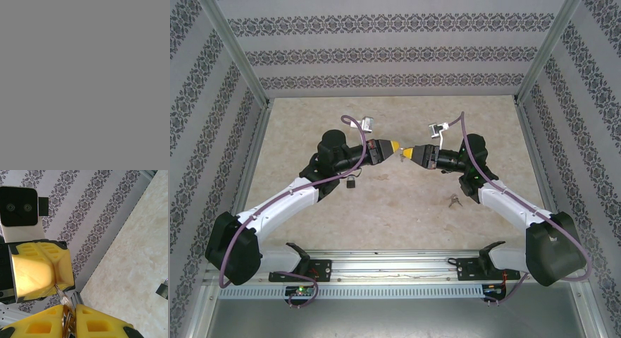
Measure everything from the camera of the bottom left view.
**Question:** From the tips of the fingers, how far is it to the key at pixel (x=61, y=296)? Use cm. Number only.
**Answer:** 1.1

